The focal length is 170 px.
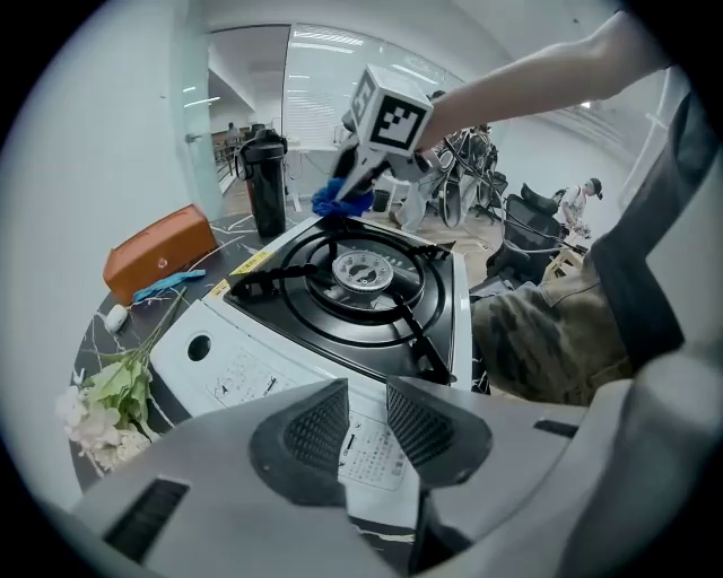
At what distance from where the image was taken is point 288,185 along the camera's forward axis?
6.185 feet

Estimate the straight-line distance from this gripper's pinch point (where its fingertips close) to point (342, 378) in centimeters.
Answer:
2.4

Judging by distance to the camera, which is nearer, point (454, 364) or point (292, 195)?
point (454, 364)

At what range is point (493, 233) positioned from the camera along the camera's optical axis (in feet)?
8.194

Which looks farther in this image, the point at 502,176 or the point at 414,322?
the point at 502,176

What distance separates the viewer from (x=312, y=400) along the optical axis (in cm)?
7.7

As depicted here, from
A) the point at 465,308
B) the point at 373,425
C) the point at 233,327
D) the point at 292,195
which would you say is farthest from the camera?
the point at 292,195

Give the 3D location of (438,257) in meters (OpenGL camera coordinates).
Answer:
(0.102, 0.045, -0.225)

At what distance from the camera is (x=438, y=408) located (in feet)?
0.215

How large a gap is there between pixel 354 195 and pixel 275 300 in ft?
0.620

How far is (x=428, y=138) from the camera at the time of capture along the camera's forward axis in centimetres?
16.0

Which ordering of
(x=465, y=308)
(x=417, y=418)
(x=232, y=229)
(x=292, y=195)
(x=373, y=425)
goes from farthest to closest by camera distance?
1. (x=292, y=195)
2. (x=232, y=229)
3. (x=465, y=308)
4. (x=373, y=425)
5. (x=417, y=418)

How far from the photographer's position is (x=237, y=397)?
9.6cm

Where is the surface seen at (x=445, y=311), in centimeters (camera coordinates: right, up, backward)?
(7.9, -2.0, -15.8)

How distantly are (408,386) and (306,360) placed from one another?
0.250 ft

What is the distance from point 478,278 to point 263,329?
1.854 metres

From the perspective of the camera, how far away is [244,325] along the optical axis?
129mm

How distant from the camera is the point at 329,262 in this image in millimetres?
197

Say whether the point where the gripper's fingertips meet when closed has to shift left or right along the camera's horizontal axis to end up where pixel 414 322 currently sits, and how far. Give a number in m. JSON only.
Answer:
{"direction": "right", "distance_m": 0.034}

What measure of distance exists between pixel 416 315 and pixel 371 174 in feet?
0.604

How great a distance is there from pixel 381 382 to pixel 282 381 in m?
0.073

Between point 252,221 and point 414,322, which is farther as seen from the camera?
point 252,221

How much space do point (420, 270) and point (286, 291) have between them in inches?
5.75

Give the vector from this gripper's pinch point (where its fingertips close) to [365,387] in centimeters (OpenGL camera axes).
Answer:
(-0.8, -1.8, -0.5)

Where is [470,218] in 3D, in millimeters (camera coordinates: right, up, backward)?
(1956, 1343, -2751)

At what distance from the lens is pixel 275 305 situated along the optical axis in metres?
0.139

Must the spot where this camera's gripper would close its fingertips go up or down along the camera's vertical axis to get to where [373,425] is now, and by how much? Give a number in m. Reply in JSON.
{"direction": "down", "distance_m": 0.042}
